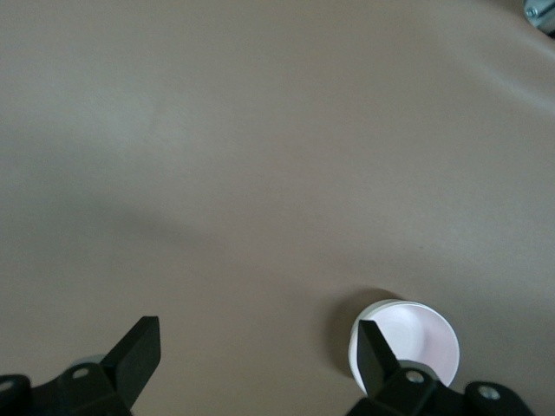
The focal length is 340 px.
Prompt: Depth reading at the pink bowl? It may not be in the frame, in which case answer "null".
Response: About 15.4in

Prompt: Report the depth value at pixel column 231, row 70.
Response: About 15.8in

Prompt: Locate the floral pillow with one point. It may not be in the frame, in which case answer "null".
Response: null

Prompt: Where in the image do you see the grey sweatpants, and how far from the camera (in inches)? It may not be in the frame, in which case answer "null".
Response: null

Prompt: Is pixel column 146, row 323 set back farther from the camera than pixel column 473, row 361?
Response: No

